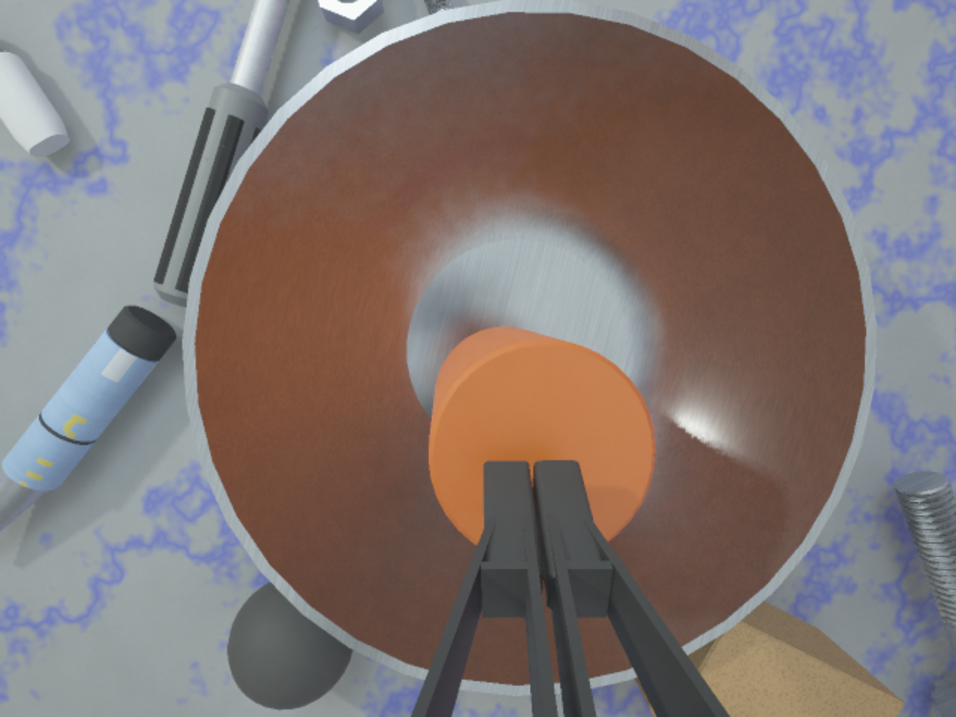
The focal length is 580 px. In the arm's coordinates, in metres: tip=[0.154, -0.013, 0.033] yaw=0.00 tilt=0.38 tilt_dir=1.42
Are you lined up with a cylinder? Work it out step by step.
Cylinder: at (538, 421)
Spot straight below the gripper: (525, 466)
Offset right in the picture ≈ 0.003 m
Offset up in the picture ≈ 0.010 m
Picture right, in the arm's axes = (cos(yaw), sin(yaw)) = (cos(0.00), sin(0.00)) = (1.000, 0.000)
Picture up, in the arm's axes = (-sin(yaw), cos(yaw)) = (0.000, 1.000)
Move = offset right × picture right + offset up × picture up = 0.003 × (1.000, 0.000) + 0.010 × (0.000, 1.000) = (0.003, 0.010) m
Goal = tip + move = (0.154, -0.013) + (0.003, 0.010) = (0.157, -0.003) m
Length of the move = √(0.003² + 0.010²) = 0.010 m
Lined up (within 0.02 m)? 0.010 < 0.02, so yes
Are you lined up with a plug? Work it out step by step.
Plug: at (29, 109)
Spot straight below the gripper: (525, 466)
Offset right in the picture ≈ -0.145 m
Offset up in the picture ≈ 0.095 m
Picture right, in the arm's axes = (cos(yaw), sin(yaw)) = (cos(0.00), sin(0.00)) = (1.000, 0.000)
Picture up, in the arm's axes = (-sin(yaw), cos(yaw)) = (0.000, 1.000)
Move = offset right × picture right + offset up × picture up = -0.145 × (1.000, 0.000) + 0.095 × (0.000, 1.000) = (-0.145, 0.095) m
Goal = tip + move = (0.154, -0.013) + (-0.145, 0.095) = (0.009, 0.082) m
Length of the move = √((-0.145)² + 0.095²) = 0.173 m
Lined up (within 0.02 m)? 0.173 ≥ 0.02, so no
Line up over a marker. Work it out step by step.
Marker: at (82, 408)
Spot straight below the gripper: (525, 466)
Offset right in the picture ≈ -0.130 m
Offset up in the picture ≈ 0.002 m
Picture right, in the arm's axes = (cos(yaw), sin(yaw)) = (cos(0.00), sin(0.00)) = (1.000, 0.000)
Picture up, in the arm's axes = (-sin(yaw), cos(yaw)) = (0.000, 1.000)
Move = offset right × picture right + offset up × picture up = -0.130 × (1.000, 0.000) + 0.002 × (0.000, 1.000) = (-0.130, 0.002) m
Goal = tip + move = (0.154, -0.013) + (-0.130, 0.002) = (0.024, -0.011) m
Length of the move = √((-0.130)² + 0.002²) = 0.130 m
Lined up before moving (within 0.02 m)? 0.130 ≥ 0.02, so no
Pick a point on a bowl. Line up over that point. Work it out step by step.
Bowl: at (547, 230)
Spot straight below the gripper: (525, 466)
Offset right in the picture ≈ 0.019 m
Offset up in the picture ≈ 0.059 m
Picture right, in the arm's axes = (cos(yaw), sin(yaw)) = (cos(0.00), sin(0.00)) = (1.000, 0.000)
Picture up, in the arm's axes = (-sin(yaw), cos(yaw)) = (0.000, 1.000)
Move = offset right × picture right + offset up × picture up = 0.019 × (1.000, 0.000) + 0.059 × (0.000, 1.000) = (0.019, 0.059) m
Goal = tip + move = (0.154, -0.013) + (0.019, 0.059) = (0.173, 0.046) m
Length of the move = √(0.019² + 0.059²) = 0.062 m
Lined up before moving (within 0.02 m)? 0.062 ≥ 0.02, so no
